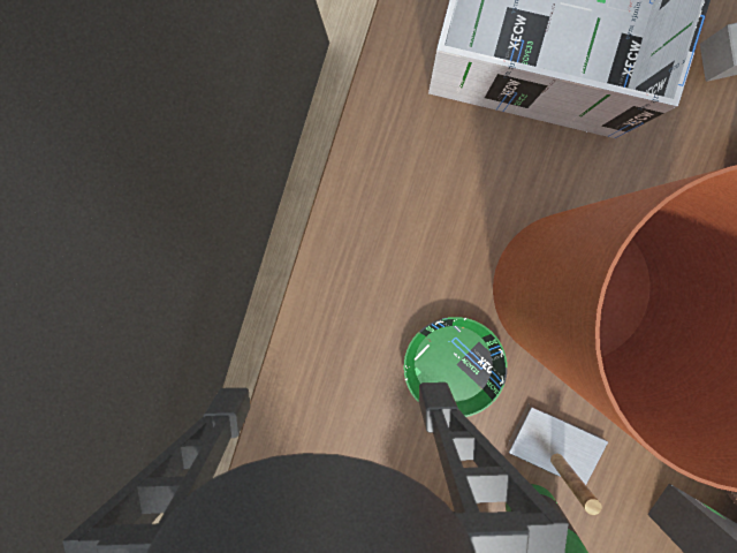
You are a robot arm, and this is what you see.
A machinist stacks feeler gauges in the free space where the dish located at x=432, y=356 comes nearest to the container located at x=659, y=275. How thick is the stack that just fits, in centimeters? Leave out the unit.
1.1
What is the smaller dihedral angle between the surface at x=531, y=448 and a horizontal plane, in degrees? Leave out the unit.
0
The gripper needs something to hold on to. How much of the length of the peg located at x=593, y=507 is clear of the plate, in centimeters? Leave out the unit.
6.5
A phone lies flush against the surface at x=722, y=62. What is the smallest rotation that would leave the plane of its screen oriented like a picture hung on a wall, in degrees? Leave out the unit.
0
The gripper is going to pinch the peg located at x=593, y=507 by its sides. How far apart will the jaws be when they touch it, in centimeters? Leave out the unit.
1.1
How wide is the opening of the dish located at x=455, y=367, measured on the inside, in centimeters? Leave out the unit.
8.2
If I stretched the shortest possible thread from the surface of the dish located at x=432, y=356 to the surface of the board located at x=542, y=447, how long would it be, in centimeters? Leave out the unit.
3.1
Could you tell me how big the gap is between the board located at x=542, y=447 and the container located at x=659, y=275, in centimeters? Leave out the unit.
4.0
